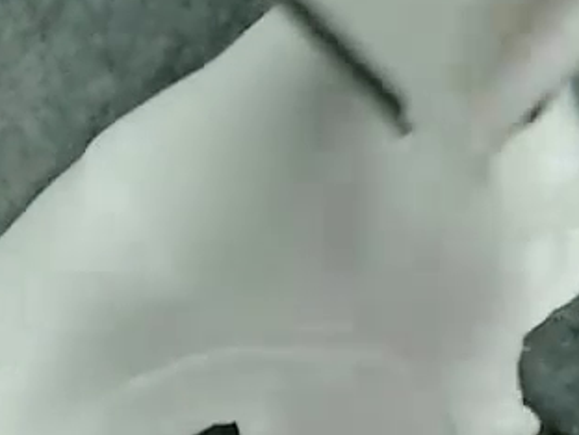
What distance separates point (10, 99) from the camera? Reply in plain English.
The depth at point (10, 99) is 0.22 metres.
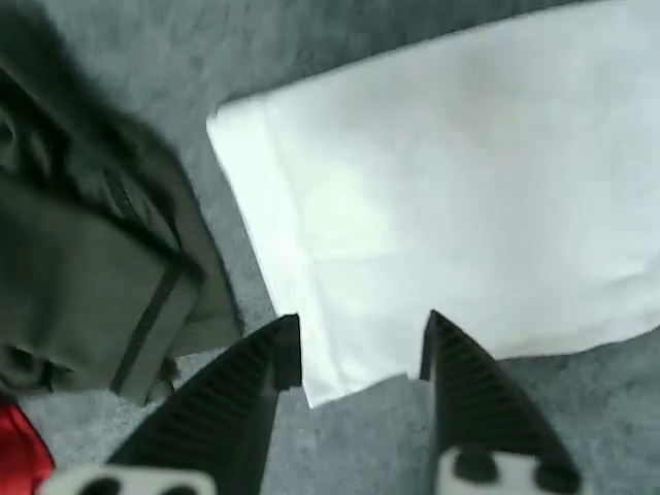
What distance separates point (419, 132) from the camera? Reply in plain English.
The depth at point (419, 132) is 0.20 metres.
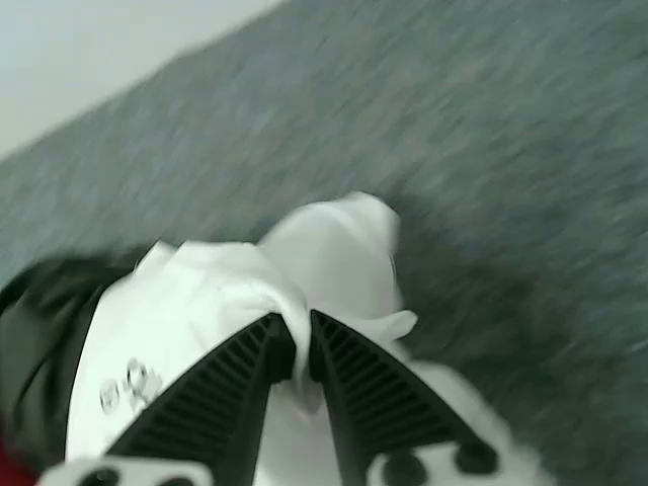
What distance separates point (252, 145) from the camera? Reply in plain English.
The depth at point (252, 145) is 0.36 metres.
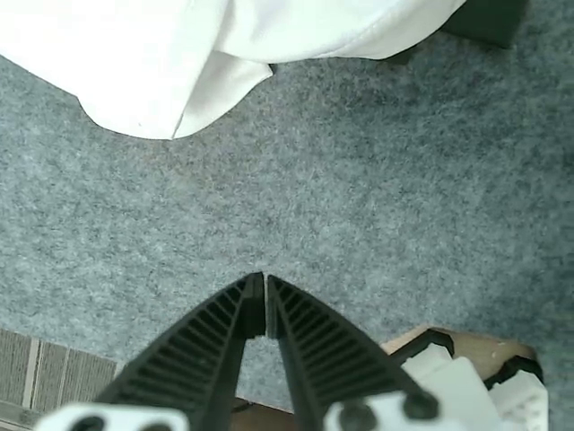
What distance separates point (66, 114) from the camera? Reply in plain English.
The depth at point (66, 114) is 0.20 metres.
